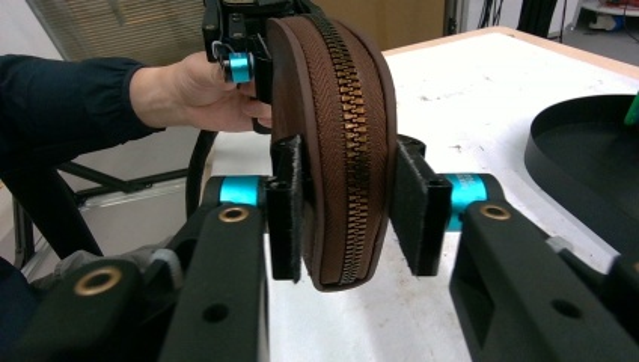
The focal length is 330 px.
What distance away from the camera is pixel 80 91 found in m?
0.319

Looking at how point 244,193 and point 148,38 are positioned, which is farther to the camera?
point 148,38

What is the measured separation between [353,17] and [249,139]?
157.7 centimetres

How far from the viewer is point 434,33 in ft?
6.139

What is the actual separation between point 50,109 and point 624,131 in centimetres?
55.4

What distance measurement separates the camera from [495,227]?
69 mm

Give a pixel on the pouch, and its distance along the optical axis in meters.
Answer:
[336,136], 0.097 meters

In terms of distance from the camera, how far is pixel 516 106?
0.376m

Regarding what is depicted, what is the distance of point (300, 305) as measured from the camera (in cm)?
22.0

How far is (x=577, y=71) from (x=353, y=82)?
1.529 ft

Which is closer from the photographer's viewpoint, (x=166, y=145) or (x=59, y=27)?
(x=59, y=27)

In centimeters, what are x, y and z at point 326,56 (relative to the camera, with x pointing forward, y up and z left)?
(10.0, 3.8, -0.2)

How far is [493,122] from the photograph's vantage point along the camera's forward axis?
0.356 m

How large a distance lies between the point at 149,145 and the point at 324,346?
2038 millimetres

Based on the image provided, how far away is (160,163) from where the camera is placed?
175.1 cm

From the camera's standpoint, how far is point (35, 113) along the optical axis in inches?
12.77

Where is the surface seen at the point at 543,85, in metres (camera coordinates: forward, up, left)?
(0.404, 0.118, -0.279)

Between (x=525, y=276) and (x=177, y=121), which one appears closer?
(x=525, y=276)
